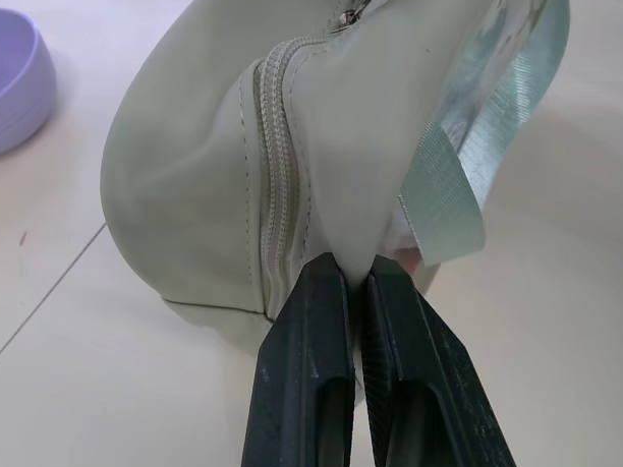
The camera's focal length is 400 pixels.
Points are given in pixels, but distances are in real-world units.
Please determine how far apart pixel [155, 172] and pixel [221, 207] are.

0.8 inches

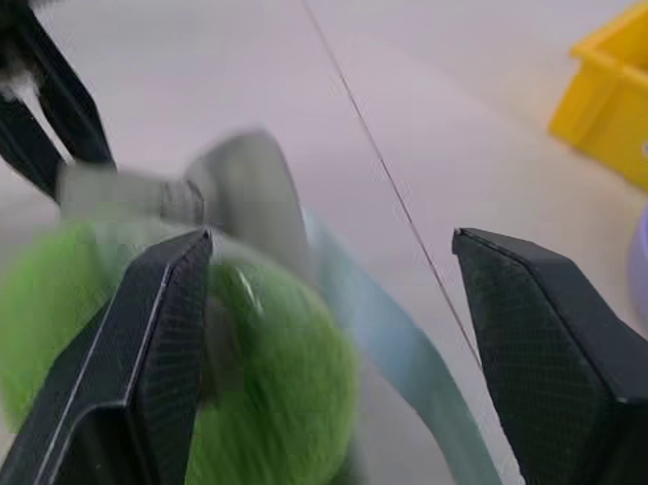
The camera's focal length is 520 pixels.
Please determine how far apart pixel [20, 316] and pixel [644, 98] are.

16.8 inches

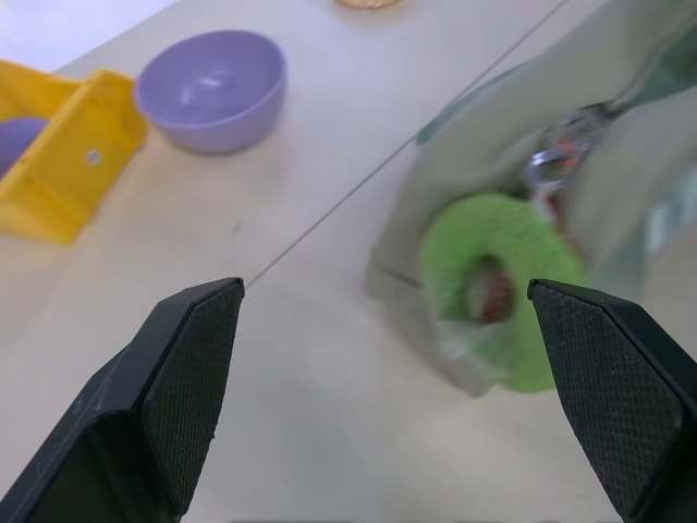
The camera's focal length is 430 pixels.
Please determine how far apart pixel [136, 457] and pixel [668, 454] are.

3.0 inches

